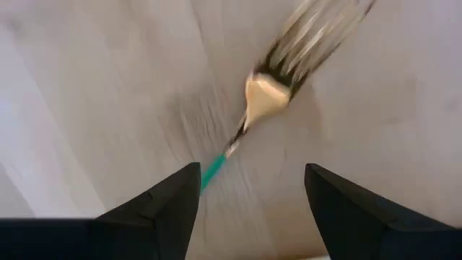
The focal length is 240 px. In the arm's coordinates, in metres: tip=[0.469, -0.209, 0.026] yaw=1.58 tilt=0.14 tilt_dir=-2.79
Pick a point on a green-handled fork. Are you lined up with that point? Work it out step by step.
Green-handled fork: at (278, 75)
Where the gripper would land: (252, 152)
Offset right in the picture ≈ 0.013 m
Offset up in the picture ≈ 0.044 m
Picture right, in the arm's axes = (cos(yaw), sin(yaw)) = (cos(1.58), sin(1.58)) = (-0.009, 1.000)
Picture up, in the arm's axes = (-sin(yaw), cos(yaw)) = (-1.000, -0.009)
Move = offset right * picture right + offset up * picture up = 0.013 * (-0.009, 1.000) + 0.044 * (-1.000, -0.009) = (-0.044, 0.013) m
New position = tip + move = (0.469, -0.209) + (-0.044, 0.013) = (0.425, -0.196) m
Distance to move = sqrt((-0.044)^2 + 0.013^2) = 0.046 m
Lined up (within 0.02 m)? 0.046 >= 0.02, so no
